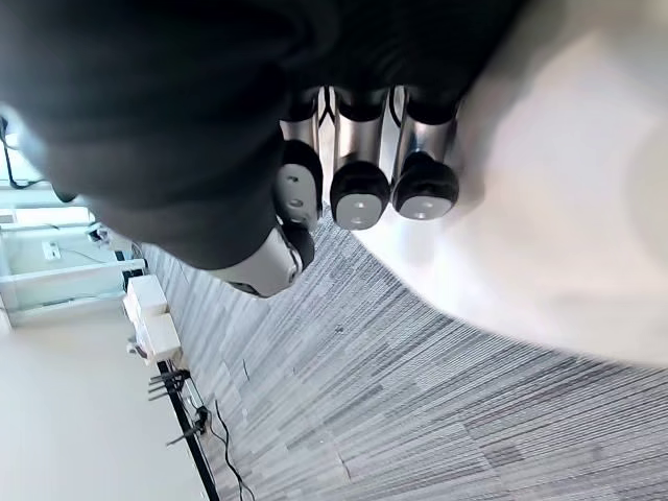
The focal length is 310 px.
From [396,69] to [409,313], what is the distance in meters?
0.695

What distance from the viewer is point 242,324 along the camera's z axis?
54.48 inches

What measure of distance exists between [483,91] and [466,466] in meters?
0.803

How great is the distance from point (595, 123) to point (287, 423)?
1.342 meters

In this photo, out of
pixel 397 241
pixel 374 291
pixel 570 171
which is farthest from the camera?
pixel 374 291

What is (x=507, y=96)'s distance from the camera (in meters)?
0.106

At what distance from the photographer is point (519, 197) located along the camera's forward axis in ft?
0.385

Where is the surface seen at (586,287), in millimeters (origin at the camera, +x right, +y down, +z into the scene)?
(97, 9, 117)

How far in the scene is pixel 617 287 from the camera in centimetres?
11.1

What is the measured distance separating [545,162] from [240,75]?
0.105m

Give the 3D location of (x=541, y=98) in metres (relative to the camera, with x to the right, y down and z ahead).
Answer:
(0.069, -0.053, 0.101)

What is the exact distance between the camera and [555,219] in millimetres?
113

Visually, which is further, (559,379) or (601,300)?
(559,379)

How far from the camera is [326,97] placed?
13.4 centimetres

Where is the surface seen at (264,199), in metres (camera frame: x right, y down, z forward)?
(-0.015, -0.015, 0.076)

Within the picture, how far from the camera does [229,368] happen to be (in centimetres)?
158.5

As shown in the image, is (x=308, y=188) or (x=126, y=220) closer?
(x=126, y=220)

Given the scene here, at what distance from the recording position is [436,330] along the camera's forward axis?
2.239 ft

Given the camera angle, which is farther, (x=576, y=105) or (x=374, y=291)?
(x=374, y=291)

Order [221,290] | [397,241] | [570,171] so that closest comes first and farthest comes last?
1. [570,171]
2. [397,241]
3. [221,290]

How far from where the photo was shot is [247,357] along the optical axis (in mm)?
1402

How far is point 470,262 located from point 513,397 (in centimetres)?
57.2

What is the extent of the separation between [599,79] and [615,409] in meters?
0.582
